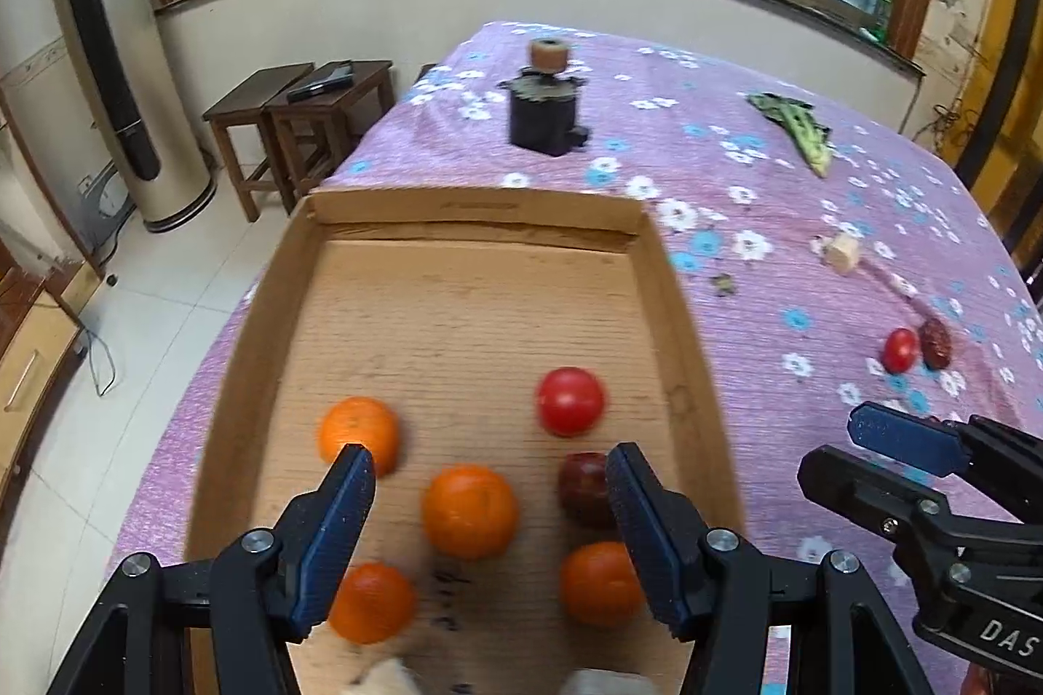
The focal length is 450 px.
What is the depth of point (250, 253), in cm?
136.8
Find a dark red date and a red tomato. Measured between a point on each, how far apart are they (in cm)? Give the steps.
Dark red date: pixel (585, 486), depth ≈ 15.8 cm
Red tomato: pixel (570, 402), depth ≈ 18.2 cm
Offset in the image plane ≈ 2.9 cm
Depth offset = 18.2 - 15.8 = 2.4 cm
Distance = sqrt(offset in the image plane^2 + depth offset^2) = sqrt(2.9^2 + 2.4^2) = 3.8 cm
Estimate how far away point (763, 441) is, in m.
0.199
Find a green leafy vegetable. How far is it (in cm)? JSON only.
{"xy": [797, 129], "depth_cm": 38.6}
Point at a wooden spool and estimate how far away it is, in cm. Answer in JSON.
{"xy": [549, 57], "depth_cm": 29.4}
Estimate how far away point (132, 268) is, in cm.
135.8
